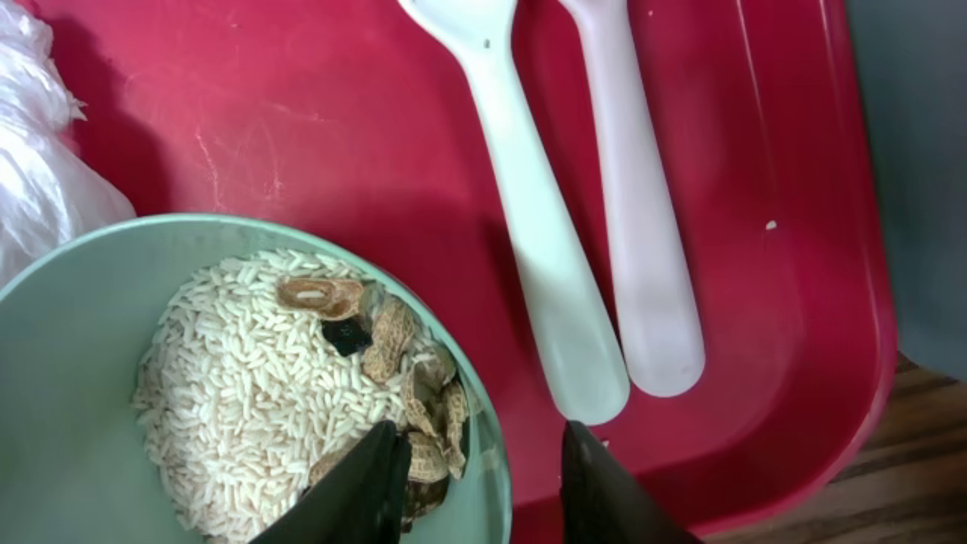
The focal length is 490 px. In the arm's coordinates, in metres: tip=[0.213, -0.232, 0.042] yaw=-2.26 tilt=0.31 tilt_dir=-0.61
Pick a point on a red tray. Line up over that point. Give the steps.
Red tray: pixel (304, 121)
Going straight down, the gripper lands at: (486, 363)
Gap right in the image ≈ -0.050 m
Gap up in the image ≈ 0.069 m
Image right, in the arm's axes = (cos(yaw), sin(yaw)) = (cos(-2.26), sin(-2.26)) = (-0.636, -0.772)
Image up, in the arm's axes = (-sin(yaw), cos(yaw)) = (0.772, -0.636)
Move = gap right · image right + gap up · image up = -0.050 · (-0.636, -0.772) + 0.069 · (0.772, -0.636) = (0.085, -0.005) m
Goal = tip + move = (0.213, -0.232) + (0.085, -0.005) = (0.298, -0.237) m
Length of the move = √(0.085² + (-0.005)²) = 0.085 m
Lined up already (within 0.02 m)? 0.085 ≥ 0.02, so no
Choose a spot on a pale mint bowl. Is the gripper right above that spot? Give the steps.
Pale mint bowl: pixel (91, 395)
Going straight down, the gripper lands at: (486, 363)
Gap right in the image ≈ -0.103 m
Gap up in the image ≈ -0.004 m
Image right, in the arm's axes = (cos(yaw), sin(yaw)) = (cos(-2.26), sin(-2.26)) = (-0.636, -0.772)
Image up, in the arm's axes = (-sin(yaw), cos(yaw)) = (0.772, -0.636)
Move = gap right · image right + gap up · image up = -0.103 · (-0.636, -0.772) + (-0.004) · (0.772, -0.636) = (0.062, 0.082) m
Goal = tip + move = (0.213, -0.232) + (0.062, 0.082) = (0.275, -0.150) m
Length of the move = √(0.062² + 0.082²) = 0.103 m
Lined up (within 0.02 m)? 0.103 ≥ 0.02, so no
